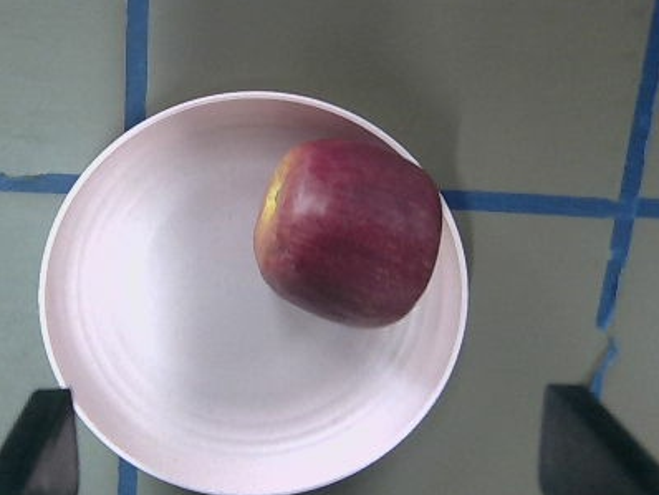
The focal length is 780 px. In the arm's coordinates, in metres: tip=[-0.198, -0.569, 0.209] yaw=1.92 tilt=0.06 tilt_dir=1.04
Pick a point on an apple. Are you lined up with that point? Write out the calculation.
Apple: pixel (348, 227)
Where the gripper would land: (272, 214)
Error right in the picture ≈ 0.028 m
Error up in the picture ≈ -0.001 m
Picture right, in the arm's axes = (cos(yaw), sin(yaw)) = (cos(1.92), sin(1.92)) = (-0.342, 0.940)
Picture up, in the arm's axes = (-sin(yaw), cos(yaw)) = (-0.940, -0.342)
Move = error right * picture right + error up * picture up = 0.028 * (-0.342, 0.940) + (-0.001) * (-0.940, -0.342) = (-0.009, 0.027) m
Target = tip + move = (-0.198, -0.569) + (-0.009, 0.027) = (-0.207, -0.542) m
Distance to move = sqrt((-0.009)^2 + 0.027^2) = 0.028 m
Lined up (within 0.02 m)? 0.028 >= 0.02, so no
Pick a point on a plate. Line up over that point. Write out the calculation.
Plate: pixel (230, 393)
Where the gripper would land: (272, 214)
Error right in the picture ≈ -0.020 m
Error up in the picture ≈ -0.107 m
Picture right, in the arm's axes = (cos(yaw), sin(yaw)) = (cos(1.92), sin(1.92)) = (-0.342, 0.940)
Picture up, in the arm's axes = (-sin(yaw), cos(yaw)) = (-0.940, -0.342)
Move = error right * picture right + error up * picture up = -0.020 * (-0.342, 0.940) + (-0.107) * (-0.940, -0.342) = (0.107, 0.018) m
Target = tip + move = (-0.198, -0.569) + (0.107, 0.018) = (-0.091, -0.551) m
Distance to move = sqrt(0.107^2 + 0.018^2) = 0.109 m
Lined up to begin with (within 0.02 m)? 0.109 >= 0.02, so no
